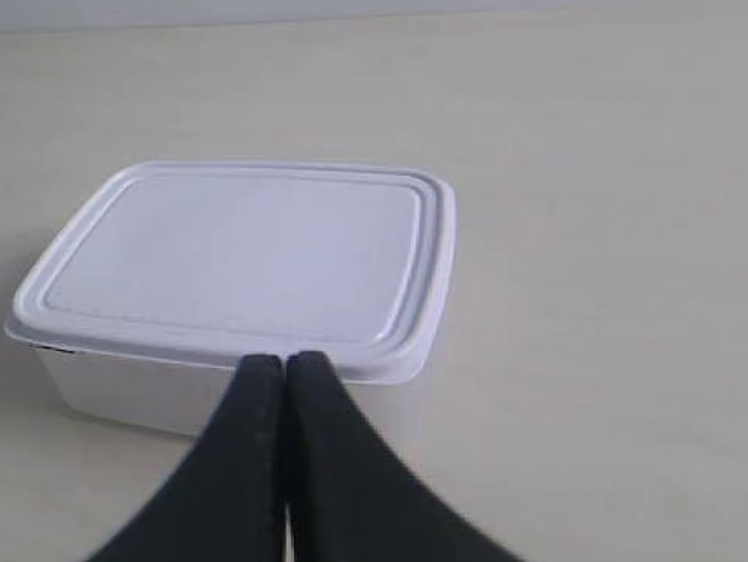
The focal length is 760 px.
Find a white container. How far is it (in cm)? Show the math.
Position in the image: (193, 265)
Edges: (18, 289), (441, 305)
Apparent size = √((441 - 18)² + (305 - 289)²) = 423 px
Real size ≈ 18.7 cm
Distance from the camera = focal length · real size / apparent size = 760 · 18.7 / 423 = 33.6 cm
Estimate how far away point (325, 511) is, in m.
0.074
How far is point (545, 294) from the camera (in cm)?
38.1
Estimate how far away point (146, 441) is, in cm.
34.6
